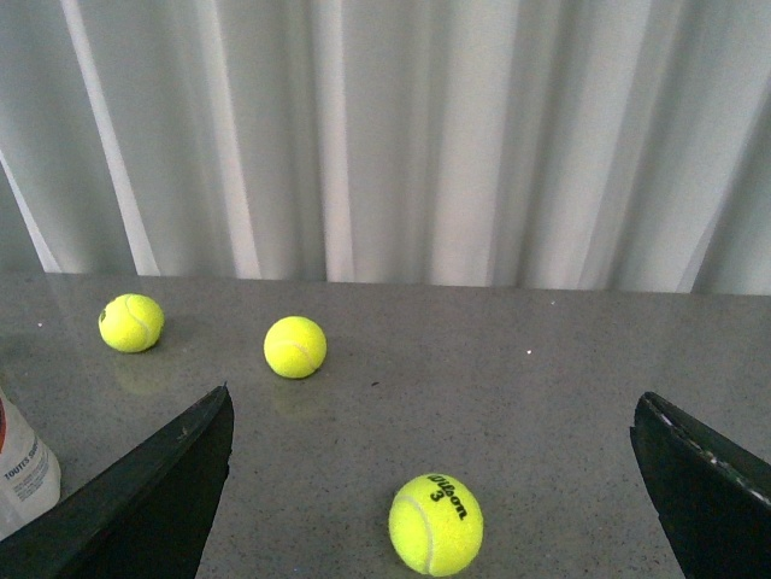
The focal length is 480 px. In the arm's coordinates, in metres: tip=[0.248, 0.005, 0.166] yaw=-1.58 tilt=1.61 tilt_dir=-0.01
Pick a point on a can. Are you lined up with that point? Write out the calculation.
Can: at (25, 477)
Where the gripper would land if lowered vertically: below the picture
Offset right in the picture ≈ -0.273 m
Offset up in the picture ≈ 0.162 m
Picture right, in the arm's axes = (cos(yaw), sin(yaw)) = (cos(-1.58), sin(-1.58)) = (-0.009, -1.000)
Picture up, in the arm's axes = (-sin(yaw), cos(yaw)) = (1.000, -0.009)
Move = offset right · picture right + offset up · picture up = -0.273 · (-0.009, -1.000) + 0.162 · (1.000, -0.009) = (0.164, 0.272) m
New position = tip + move = (0.248, 0.005) + (0.164, 0.272) = (0.412, 0.277) m
Length of the move = √(0.164² + 0.272²) = 0.318 m
Lined up (within 0.02 m)? 0.318 ≥ 0.02, so no
